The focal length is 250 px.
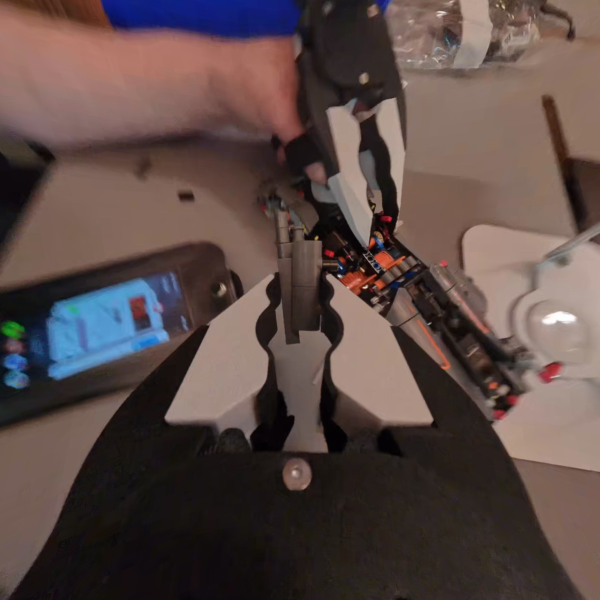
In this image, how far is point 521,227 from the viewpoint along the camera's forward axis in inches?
11.30

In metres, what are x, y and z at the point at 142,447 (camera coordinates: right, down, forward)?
(-0.036, 0.033, 0.057)

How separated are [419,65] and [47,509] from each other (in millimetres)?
610

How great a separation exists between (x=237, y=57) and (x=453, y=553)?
280mm

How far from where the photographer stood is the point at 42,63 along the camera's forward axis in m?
0.208

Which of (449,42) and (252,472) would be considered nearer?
(252,472)

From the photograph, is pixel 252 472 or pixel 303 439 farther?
pixel 303 439

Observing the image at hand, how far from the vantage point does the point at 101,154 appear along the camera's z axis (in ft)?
0.893

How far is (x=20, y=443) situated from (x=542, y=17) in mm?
883

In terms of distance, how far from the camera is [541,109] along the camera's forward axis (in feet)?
1.173

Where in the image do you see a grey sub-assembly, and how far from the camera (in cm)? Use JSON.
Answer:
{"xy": [300, 289], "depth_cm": 13.4}

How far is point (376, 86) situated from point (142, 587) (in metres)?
0.260

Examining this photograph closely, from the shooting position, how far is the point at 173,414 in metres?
0.064

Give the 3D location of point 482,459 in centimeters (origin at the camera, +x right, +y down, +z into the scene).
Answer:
(4.0, 3.5, 5.6)

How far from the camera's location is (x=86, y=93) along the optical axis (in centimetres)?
21.8

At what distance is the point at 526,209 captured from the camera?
0.296 m

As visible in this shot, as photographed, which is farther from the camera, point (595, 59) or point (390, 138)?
point (595, 59)

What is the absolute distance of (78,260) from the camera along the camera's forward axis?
0.773ft
